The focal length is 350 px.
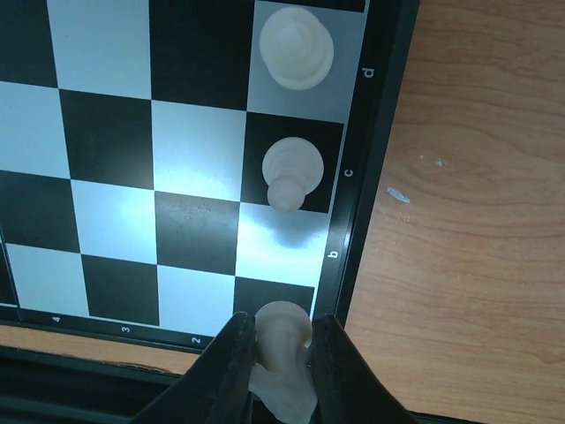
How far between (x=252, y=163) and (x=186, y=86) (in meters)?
0.032

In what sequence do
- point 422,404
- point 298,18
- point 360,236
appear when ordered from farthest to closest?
point 422,404
point 360,236
point 298,18

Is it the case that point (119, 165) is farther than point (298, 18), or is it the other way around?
point (119, 165)

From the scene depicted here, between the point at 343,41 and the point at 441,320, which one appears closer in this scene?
the point at 343,41

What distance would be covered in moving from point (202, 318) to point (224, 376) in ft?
0.293

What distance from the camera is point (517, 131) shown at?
124 mm

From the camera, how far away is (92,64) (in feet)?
0.359

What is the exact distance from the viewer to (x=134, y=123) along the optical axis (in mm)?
116

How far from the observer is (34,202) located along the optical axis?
0.130 meters

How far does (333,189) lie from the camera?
120 millimetres

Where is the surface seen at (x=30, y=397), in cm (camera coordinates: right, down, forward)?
(-14.7, 10.8, 19.9)

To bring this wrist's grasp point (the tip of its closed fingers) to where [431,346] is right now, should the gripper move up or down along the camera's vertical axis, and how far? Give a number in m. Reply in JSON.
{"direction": "down", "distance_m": 0.030}

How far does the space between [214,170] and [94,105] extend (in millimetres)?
45

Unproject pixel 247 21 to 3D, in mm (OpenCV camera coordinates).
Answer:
(-10, -56, 102)

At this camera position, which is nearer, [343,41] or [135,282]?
[343,41]

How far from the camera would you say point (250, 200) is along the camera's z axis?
123 millimetres

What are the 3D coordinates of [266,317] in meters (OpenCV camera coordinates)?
(-0.005, 0.030, 0.098)

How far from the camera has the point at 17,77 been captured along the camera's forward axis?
113 millimetres

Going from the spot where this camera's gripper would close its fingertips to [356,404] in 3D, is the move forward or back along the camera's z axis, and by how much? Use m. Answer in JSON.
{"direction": "back", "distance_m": 0.041}

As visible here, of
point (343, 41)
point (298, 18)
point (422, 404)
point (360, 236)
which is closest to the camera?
point (298, 18)

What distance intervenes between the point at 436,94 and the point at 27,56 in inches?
5.39

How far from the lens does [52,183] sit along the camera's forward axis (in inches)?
4.98

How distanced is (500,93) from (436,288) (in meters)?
0.082

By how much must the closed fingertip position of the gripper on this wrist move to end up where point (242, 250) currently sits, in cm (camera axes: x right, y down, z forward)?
(-1.7, -1.9, 3.6)

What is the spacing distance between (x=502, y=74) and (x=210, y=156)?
104 millimetres

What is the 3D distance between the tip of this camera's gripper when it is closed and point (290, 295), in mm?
43

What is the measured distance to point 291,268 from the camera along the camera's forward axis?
0.437ft
